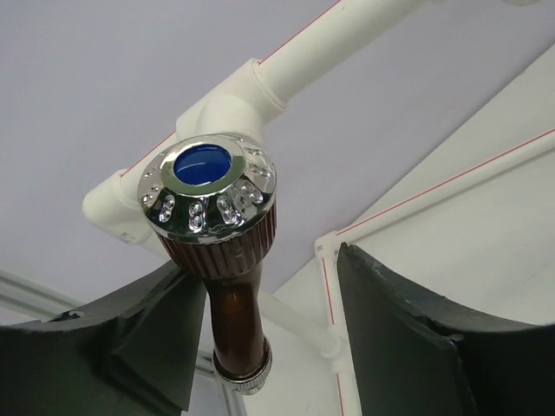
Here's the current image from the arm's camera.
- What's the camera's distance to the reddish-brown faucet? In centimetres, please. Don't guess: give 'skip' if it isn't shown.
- I'd say 10.0 cm.
